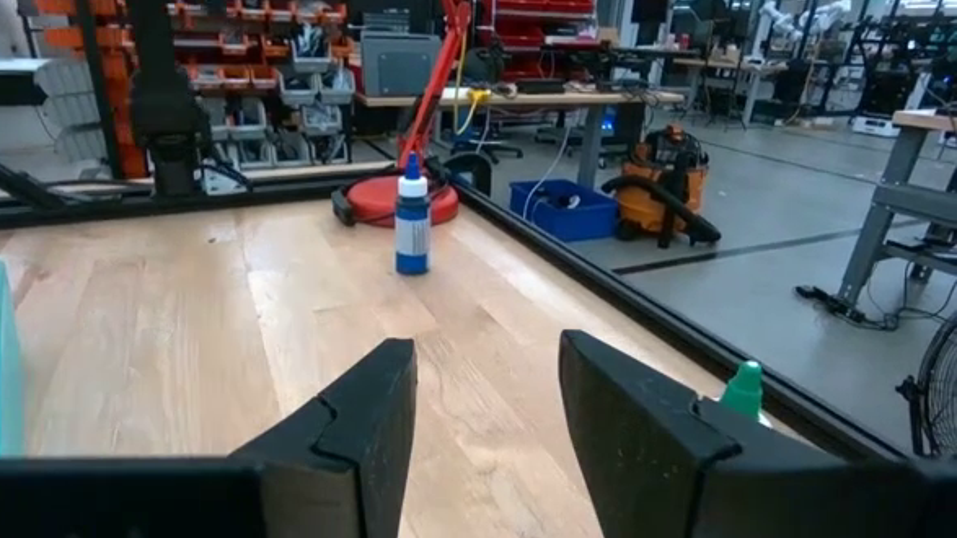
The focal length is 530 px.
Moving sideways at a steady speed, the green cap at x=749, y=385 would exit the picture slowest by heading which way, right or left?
Left
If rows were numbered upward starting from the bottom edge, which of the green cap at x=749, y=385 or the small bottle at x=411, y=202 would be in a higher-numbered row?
The small bottle
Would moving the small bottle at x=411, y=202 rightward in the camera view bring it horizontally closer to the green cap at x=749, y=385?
Yes
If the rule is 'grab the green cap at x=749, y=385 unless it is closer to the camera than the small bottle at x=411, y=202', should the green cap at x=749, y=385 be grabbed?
No
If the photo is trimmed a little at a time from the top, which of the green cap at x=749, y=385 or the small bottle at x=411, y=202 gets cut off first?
The small bottle
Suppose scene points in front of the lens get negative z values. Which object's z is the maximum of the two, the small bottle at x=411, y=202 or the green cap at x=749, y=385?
The green cap
